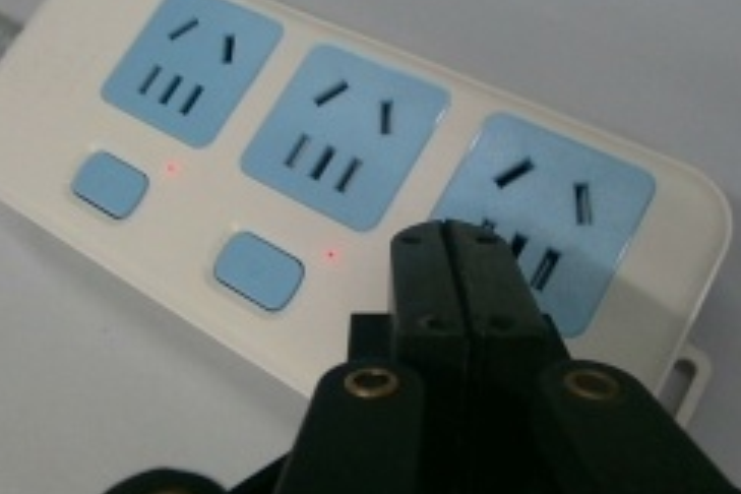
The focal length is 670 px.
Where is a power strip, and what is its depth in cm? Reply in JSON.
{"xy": [211, 135], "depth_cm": 14.1}
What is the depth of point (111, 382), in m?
0.159
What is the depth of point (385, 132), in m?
0.132
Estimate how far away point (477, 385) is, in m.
0.072
